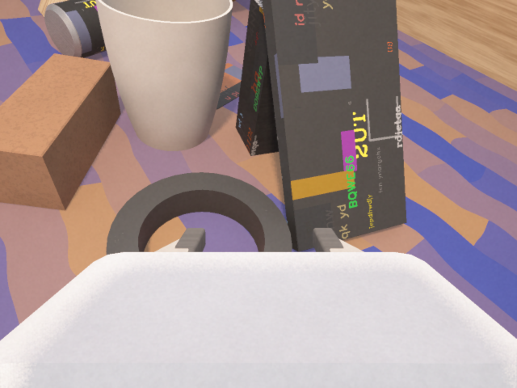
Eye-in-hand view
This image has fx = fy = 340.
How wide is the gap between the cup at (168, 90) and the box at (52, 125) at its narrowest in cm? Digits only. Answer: 0.7
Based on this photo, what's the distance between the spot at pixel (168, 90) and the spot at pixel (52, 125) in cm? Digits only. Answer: 7.7
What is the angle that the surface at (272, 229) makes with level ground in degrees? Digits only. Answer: 0
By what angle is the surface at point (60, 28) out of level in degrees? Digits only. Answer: 90
